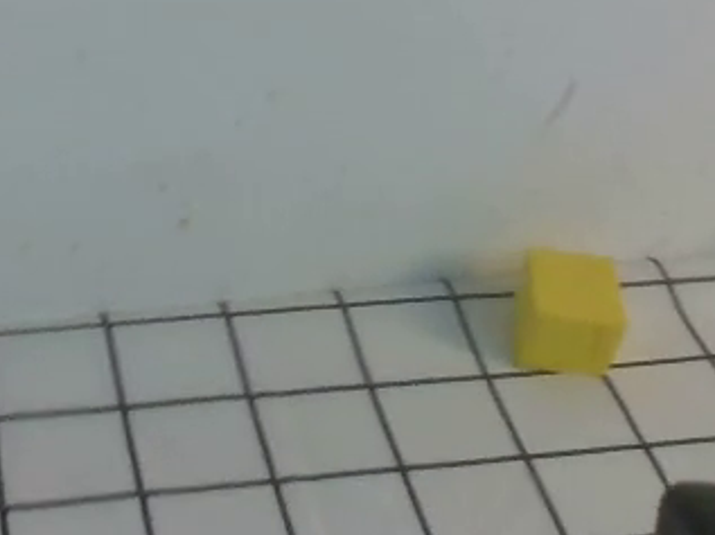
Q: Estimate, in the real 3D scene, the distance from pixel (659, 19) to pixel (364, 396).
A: A string stretched from pixel (659, 19) to pixel (364, 396) would measure 19.6 centimeters.
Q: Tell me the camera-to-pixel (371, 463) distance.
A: The camera is separated from pixel (371, 463) by 56.7 centimeters.
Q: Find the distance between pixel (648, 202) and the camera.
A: The camera sees pixel (648, 202) at a depth of 62.1 centimeters.
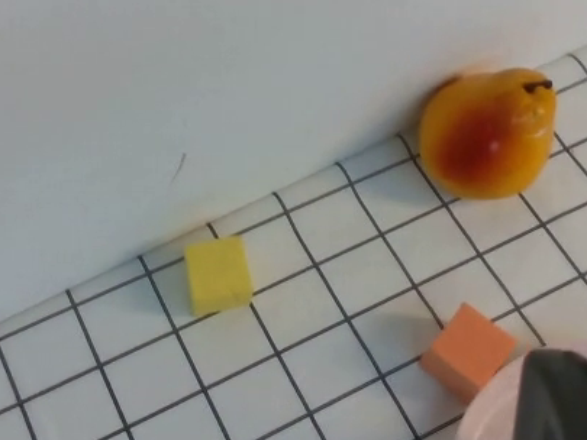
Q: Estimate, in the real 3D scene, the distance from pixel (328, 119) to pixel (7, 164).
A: A string stretched from pixel (328, 119) to pixel (7, 164) would measure 20.6 centimeters.
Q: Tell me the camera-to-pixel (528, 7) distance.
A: The camera is separated from pixel (528, 7) by 53.9 centimeters.
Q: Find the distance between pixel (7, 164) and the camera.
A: The camera sees pixel (7, 164) at a depth of 40.1 centimeters.
